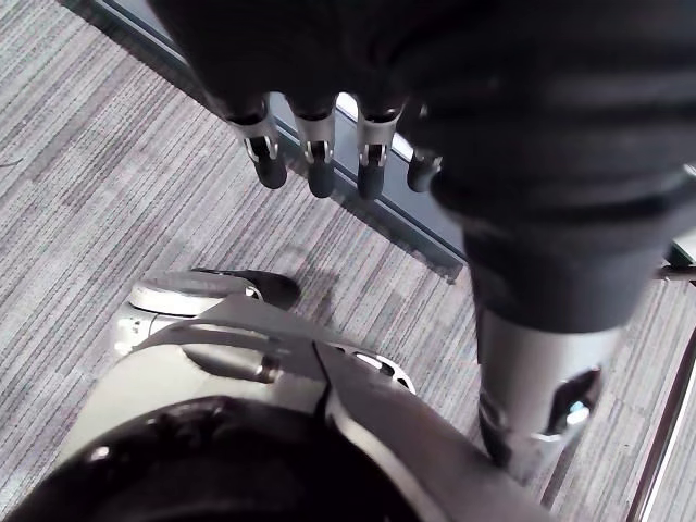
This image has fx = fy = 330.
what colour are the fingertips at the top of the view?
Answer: black
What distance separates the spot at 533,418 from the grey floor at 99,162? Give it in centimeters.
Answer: 66.0
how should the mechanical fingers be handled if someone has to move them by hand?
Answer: gently, without forcing the joints
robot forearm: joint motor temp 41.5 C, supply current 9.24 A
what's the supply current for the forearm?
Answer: 9.24 A
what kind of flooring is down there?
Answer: streaky carpet
